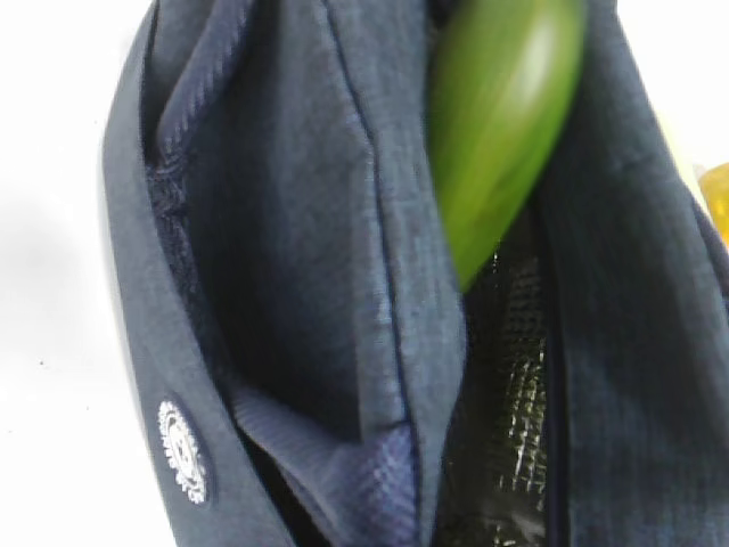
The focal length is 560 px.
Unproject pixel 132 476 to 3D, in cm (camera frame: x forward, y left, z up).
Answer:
(26.7, 10.9, -10.5)

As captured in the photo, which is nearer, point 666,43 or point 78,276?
point 78,276

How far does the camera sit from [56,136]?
0.278 metres

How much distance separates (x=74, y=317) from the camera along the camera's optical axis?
0.892 ft

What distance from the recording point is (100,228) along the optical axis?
0.278 metres

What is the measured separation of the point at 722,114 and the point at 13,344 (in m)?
0.492

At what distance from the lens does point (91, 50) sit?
28.8 centimetres

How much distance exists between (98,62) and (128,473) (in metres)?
0.203

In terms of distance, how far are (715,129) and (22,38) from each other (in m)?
0.460

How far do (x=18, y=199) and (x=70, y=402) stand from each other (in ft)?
0.329

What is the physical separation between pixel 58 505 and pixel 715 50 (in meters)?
0.534

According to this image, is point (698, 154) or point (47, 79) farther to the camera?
point (698, 154)

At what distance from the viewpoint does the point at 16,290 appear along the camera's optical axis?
0.267 m

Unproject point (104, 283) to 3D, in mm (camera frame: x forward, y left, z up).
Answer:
(277, 128, -14)

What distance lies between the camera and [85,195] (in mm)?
278

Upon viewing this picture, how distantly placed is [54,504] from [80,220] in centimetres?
13.1

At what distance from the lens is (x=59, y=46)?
28.5cm

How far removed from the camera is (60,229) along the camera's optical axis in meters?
0.276

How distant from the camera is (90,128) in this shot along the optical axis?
0.925 ft

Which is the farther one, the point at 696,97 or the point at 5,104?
the point at 696,97

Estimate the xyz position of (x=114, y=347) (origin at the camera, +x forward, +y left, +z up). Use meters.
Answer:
(0.274, 0.121, -0.045)
